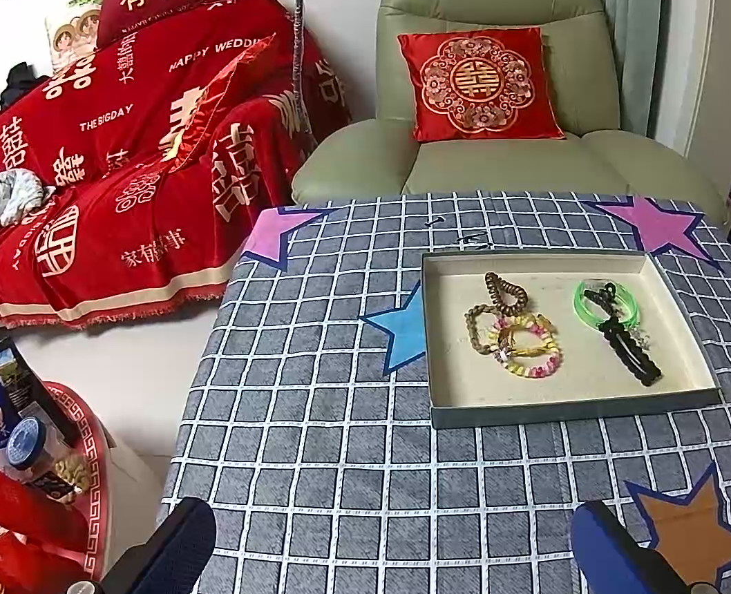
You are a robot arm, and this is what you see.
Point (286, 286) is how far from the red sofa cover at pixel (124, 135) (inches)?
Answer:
Approximately 57.1 in.
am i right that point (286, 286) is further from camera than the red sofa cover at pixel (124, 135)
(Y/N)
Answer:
N
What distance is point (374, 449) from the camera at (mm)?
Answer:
Its depth is about 351 mm.
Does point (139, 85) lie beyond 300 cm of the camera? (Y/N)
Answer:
N
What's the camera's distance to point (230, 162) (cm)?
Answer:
Around 100.1 cm.
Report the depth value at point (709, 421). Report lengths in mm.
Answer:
Maybe 306 mm.
